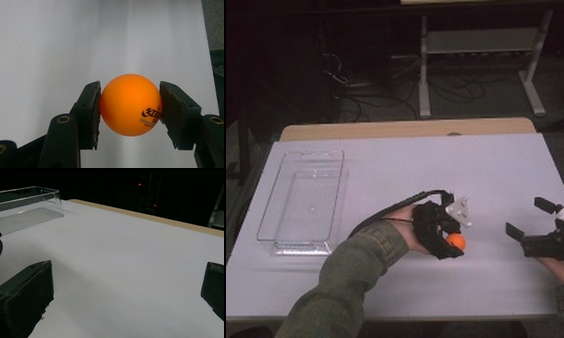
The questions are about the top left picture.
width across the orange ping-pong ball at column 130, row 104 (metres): 0.036
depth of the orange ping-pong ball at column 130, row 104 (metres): 0.077
